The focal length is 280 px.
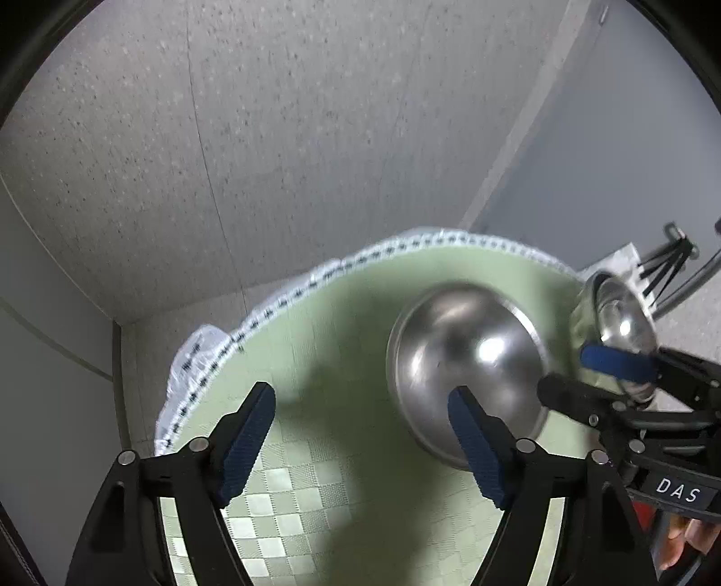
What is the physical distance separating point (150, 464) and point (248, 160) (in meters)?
0.636

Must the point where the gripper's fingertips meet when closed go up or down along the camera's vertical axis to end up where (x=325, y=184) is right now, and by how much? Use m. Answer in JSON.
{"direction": "up", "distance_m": 0.361}

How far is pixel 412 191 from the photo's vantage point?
2.755 feet

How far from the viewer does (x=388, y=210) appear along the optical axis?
88.0 cm

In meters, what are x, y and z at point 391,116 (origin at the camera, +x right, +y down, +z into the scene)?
(0.068, -0.462, 0.567)

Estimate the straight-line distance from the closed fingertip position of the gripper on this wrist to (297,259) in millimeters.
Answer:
846

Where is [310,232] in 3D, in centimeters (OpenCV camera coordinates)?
(-16.4, -23.1, 83.7)

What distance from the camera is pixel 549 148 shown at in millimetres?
758

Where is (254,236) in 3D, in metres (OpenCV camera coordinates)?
(-0.316, -0.206, 0.751)

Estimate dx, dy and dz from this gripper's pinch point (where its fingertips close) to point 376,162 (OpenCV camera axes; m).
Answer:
(0.035, -0.424, 0.556)

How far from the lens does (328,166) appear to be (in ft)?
2.100

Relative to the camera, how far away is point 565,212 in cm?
81.2

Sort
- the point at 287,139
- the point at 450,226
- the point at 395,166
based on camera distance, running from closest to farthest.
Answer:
the point at 287,139 → the point at 395,166 → the point at 450,226

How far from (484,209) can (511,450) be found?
121.3 cm

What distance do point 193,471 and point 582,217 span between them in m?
1.145

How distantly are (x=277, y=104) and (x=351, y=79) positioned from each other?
162 millimetres

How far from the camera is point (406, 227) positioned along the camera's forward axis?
100.1 centimetres

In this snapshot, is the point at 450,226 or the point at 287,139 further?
the point at 450,226

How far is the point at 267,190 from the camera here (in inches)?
24.89

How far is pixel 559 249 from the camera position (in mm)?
886

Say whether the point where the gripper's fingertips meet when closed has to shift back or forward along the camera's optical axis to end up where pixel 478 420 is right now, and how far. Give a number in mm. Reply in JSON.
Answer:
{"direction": "back", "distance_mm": 43}

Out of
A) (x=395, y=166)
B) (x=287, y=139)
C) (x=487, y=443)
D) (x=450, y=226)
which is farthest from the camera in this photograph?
(x=450, y=226)

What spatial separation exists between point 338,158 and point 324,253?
1.235ft

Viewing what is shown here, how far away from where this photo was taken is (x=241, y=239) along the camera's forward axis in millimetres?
740

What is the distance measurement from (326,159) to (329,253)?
38.5cm

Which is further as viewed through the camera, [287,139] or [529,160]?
[529,160]

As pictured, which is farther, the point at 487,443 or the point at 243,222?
the point at 243,222
